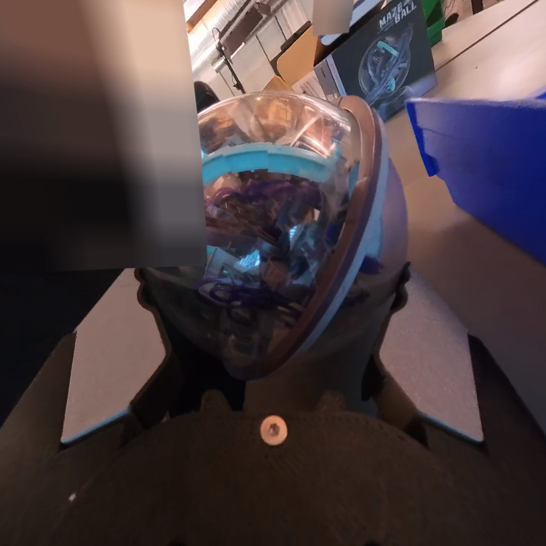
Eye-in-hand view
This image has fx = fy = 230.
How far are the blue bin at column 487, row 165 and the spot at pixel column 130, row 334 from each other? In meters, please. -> 0.194
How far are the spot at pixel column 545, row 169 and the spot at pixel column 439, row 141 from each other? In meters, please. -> 0.089
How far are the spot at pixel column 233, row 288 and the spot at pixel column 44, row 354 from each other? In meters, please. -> 0.235
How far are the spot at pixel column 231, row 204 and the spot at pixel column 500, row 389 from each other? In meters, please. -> 0.108
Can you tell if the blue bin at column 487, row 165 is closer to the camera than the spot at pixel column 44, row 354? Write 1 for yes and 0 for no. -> 1
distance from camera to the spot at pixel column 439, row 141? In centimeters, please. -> 16.6
